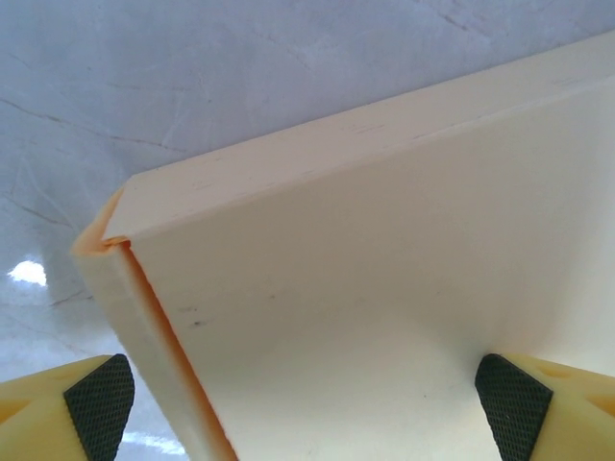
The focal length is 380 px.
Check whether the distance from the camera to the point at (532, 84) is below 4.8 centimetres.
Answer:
No.
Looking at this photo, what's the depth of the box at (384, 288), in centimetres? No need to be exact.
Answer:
7
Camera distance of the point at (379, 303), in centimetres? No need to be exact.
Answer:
7
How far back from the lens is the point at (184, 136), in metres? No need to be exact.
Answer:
0.09
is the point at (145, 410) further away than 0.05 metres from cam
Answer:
Yes.
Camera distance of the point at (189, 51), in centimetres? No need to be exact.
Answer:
9
